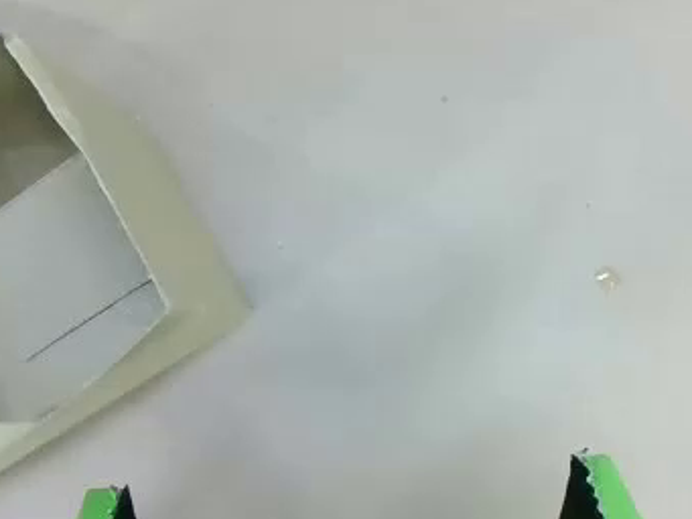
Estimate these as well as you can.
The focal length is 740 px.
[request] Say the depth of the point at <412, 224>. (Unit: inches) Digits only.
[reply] 9.5
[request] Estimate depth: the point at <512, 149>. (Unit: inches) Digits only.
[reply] 9.5
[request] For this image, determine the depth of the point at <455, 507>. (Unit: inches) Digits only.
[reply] 9.0
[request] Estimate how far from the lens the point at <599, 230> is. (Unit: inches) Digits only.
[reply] 9.3
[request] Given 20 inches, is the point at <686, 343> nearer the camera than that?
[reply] Yes
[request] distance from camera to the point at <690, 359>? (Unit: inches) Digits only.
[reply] 9.0
